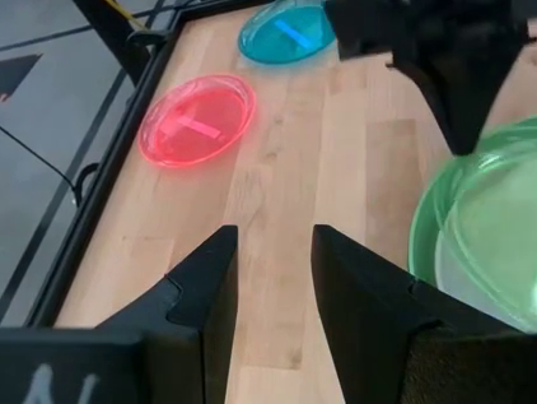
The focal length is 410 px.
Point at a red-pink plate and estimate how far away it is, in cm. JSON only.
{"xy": [197, 121], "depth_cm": 55.2}
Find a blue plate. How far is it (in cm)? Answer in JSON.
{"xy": [288, 32], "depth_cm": 60.8}
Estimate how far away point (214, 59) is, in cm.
63.4
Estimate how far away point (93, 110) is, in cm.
263.9
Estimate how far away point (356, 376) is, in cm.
7.8
